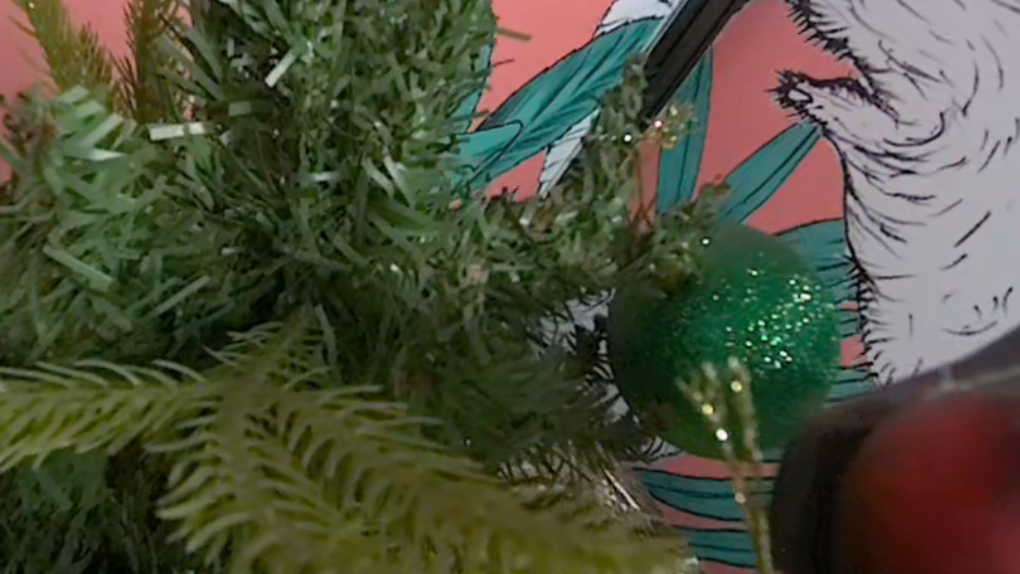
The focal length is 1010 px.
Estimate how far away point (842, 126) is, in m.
0.806
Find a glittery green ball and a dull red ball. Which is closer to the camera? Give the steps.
Glittery green ball: pixel (756, 311), depth ≈ 24.1 cm
Dull red ball: pixel (995, 498), depth ≈ 8.0 cm
Compare the depths: 8.0 < 24.1
Closer to the camera: dull red ball
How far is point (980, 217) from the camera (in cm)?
72.7
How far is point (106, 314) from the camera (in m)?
0.177
